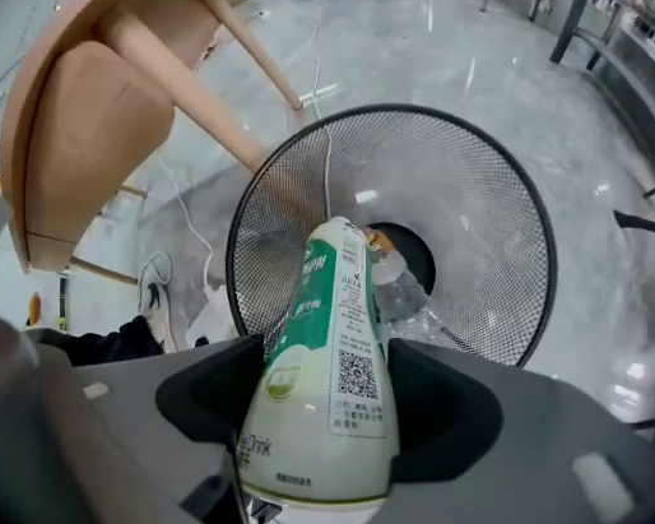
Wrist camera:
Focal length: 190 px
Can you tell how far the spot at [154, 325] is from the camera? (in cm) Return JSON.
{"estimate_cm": 51.9}
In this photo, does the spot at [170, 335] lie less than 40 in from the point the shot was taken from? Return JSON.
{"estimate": true}
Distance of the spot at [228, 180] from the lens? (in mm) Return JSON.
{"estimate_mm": 536}
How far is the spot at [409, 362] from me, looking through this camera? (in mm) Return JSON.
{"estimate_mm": 72}
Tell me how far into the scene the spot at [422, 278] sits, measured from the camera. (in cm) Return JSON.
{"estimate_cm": 32.1}
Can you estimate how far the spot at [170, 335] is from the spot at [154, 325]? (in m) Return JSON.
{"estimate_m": 0.081}
